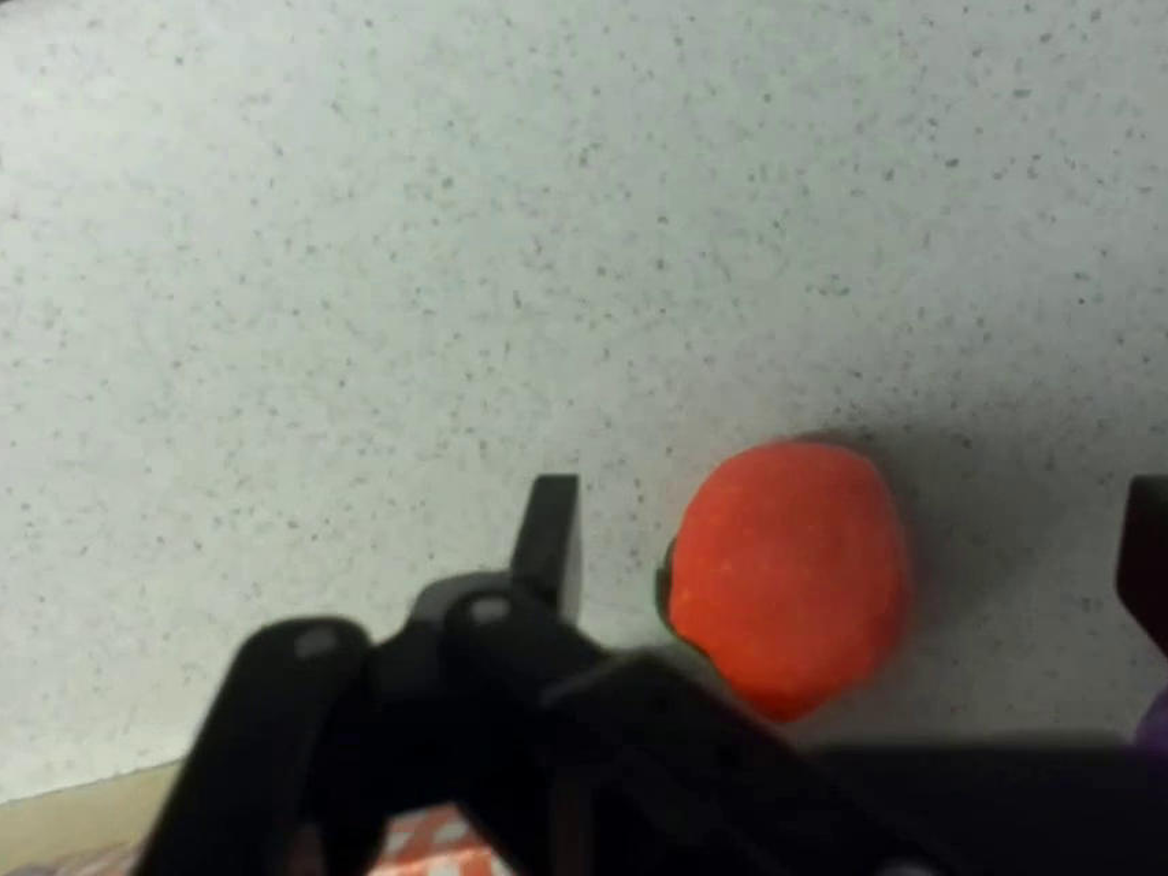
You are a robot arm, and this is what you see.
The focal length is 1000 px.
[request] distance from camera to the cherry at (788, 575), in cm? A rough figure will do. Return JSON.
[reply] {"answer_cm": 20}
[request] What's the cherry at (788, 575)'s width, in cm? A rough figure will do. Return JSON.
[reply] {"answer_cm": 5}
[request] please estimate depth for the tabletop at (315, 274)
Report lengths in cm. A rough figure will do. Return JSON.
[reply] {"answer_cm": 24}
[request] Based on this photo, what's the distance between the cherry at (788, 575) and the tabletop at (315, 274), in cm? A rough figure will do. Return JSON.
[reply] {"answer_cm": 13}
